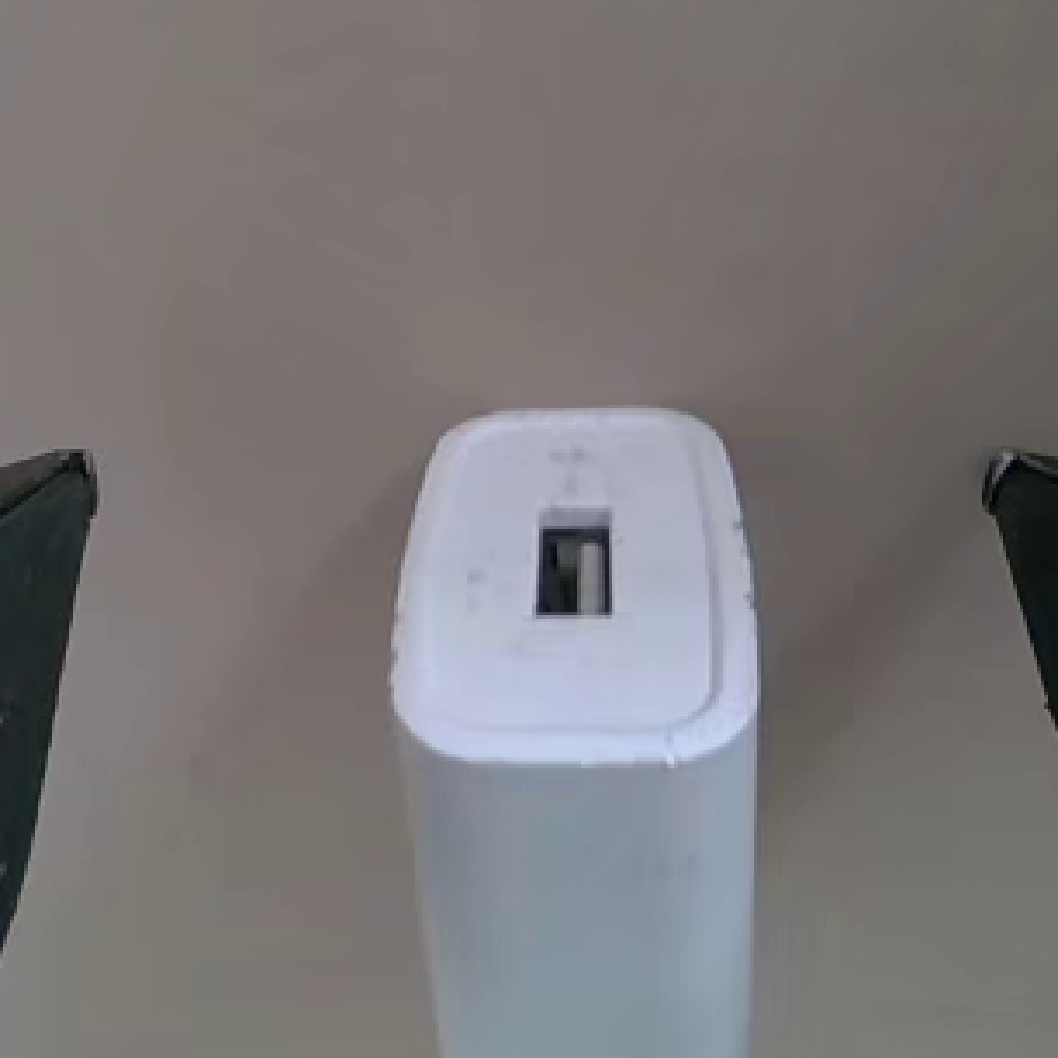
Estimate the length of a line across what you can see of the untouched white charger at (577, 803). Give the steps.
Physical span ~ 2.2 cm
Edges: (409, 803), (752, 803)
Span in pixels = 752 - 409 = 343 px
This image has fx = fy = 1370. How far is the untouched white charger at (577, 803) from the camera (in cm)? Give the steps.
Distance from the camera = focal length * physical span / span in pixels = 1370 * 2.2 / 343 = 8.8 cm
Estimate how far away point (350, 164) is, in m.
0.102
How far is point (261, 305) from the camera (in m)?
0.109
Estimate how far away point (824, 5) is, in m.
0.091
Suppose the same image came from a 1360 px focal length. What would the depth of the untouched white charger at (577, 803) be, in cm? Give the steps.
Distance from the camera = focal length * physical span / span in pixels = 1360 * 2.2 / 343 = 8.7 cm
